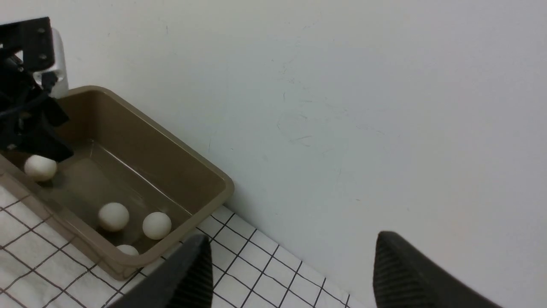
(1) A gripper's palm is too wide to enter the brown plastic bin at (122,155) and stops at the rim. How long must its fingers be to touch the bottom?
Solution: 10 centimeters
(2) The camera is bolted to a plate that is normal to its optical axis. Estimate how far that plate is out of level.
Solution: 58 deg
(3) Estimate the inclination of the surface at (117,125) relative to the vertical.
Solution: 4 deg
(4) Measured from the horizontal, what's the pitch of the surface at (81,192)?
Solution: 2 deg
